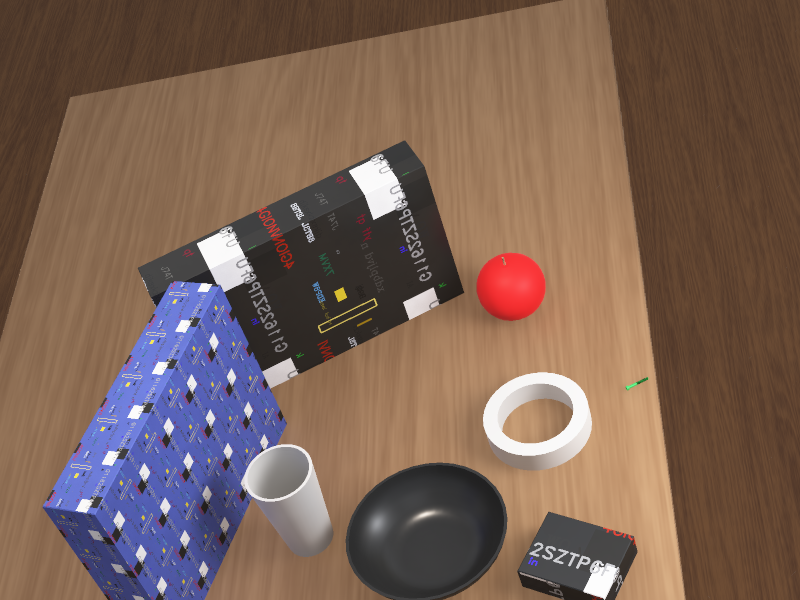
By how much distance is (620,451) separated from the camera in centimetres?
142.4

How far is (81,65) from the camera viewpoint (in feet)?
12.443

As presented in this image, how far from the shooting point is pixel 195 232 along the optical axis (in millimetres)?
1816

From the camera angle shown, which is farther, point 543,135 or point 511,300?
point 543,135

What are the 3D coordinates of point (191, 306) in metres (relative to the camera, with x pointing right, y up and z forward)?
(-0.198, -0.006, 1.397)

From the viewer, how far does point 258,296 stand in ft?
4.967

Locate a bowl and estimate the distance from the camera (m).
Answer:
(426,532), 1.410 m

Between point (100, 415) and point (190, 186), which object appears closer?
point (100, 415)

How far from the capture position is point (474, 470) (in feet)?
4.601

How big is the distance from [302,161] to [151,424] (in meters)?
0.623

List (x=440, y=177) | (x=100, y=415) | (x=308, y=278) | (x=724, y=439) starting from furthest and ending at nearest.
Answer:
1. (x=724, y=439)
2. (x=440, y=177)
3. (x=308, y=278)
4. (x=100, y=415)

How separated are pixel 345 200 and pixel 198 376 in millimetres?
242

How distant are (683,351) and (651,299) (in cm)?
14.6

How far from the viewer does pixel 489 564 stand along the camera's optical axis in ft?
4.345

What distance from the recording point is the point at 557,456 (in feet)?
4.665

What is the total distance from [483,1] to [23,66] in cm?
123.4

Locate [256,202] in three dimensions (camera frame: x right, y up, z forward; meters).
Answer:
(-0.178, 0.121, 1.827)

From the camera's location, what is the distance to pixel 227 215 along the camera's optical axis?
71.80 inches
